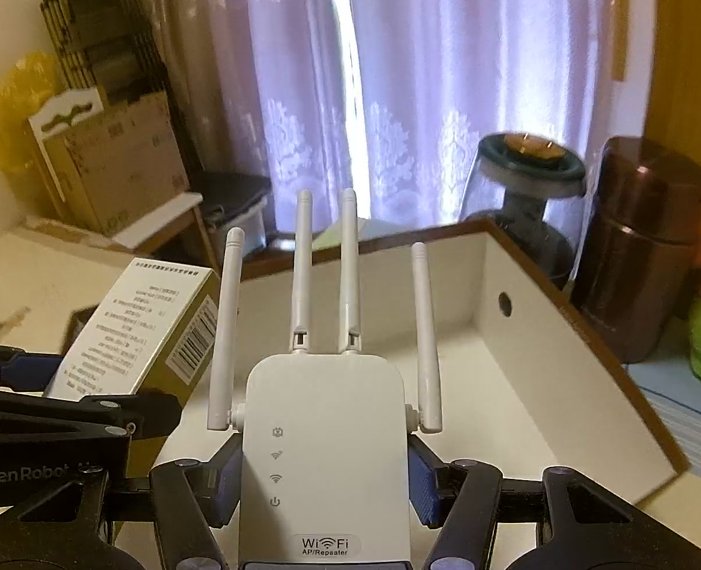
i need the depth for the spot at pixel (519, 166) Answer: The spot at pixel (519, 166) sits about 1.1 ft away.
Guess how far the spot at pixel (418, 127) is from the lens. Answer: It's about 4.5 ft away.
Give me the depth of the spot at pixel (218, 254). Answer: Estimated at 5.6 ft.
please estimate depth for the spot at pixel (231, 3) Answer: Around 4.5 ft.
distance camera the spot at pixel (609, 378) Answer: Estimated at 0.7 ft.
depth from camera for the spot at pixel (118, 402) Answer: I'd say 0.5 ft.
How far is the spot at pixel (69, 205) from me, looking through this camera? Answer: I'd say 4.3 ft.
